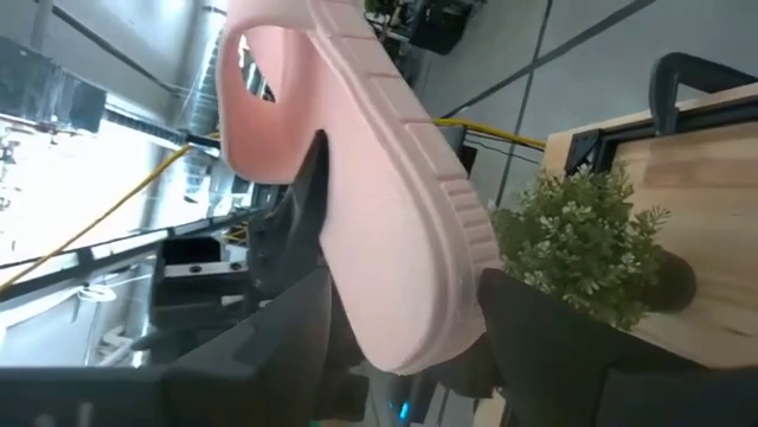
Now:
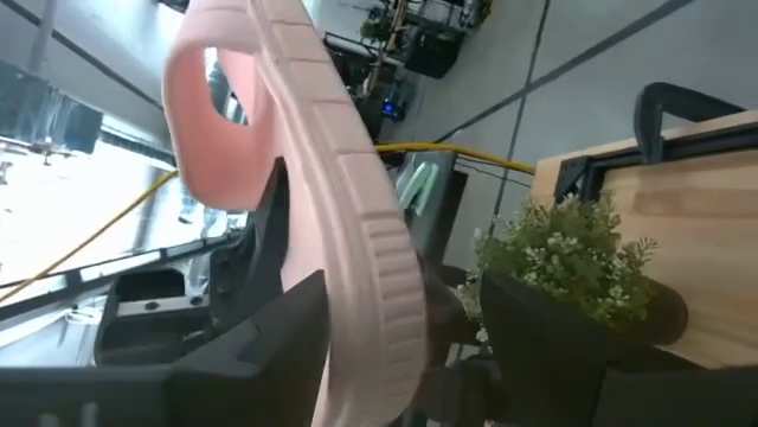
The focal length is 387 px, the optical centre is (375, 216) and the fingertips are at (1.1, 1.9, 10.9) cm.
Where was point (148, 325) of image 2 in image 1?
[193, 286]
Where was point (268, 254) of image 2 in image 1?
[307, 222]
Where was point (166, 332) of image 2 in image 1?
[210, 293]
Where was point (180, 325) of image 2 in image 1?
[221, 288]
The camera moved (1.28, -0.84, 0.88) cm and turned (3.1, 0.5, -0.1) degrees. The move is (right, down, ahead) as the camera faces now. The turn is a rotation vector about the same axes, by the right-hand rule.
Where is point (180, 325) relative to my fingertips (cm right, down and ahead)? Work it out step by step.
In image 1: (221, 288)
Lens distortion: small
Corrected for the turn = (221, 288) rotated by (-3.1, -0.5, 0.1) degrees = (215, 310)
Disparity in x = 215 - 180 = 35 px
Pixels from centre = 215 - 375 = -160 px
Depth = (focal length · move right - pixels from centre · move ahead) / disparity = (387 · 1.28 - (-160) · 0.88) / 35 = (495.36 - (-140.8)) / 35 = 636.16 / 35 = 18.2 cm
Right of the camera = (x - centre x) · depth / focal length = (180 - 375) · 18.2 / 387 = -9.2 cm
Down from the camera = (y - centre y) · depth / focal length = (325 - 216) · 18.2 / 387 = 5.1 cm
From the fingertips = (right, down, depth) - fingertips = (-9.2, 5.1, 18.2) - (1.1, 1.9, 10.9) = (-10.3, 3.2, 7.3) cm
Is that point where the fingertips would close? no
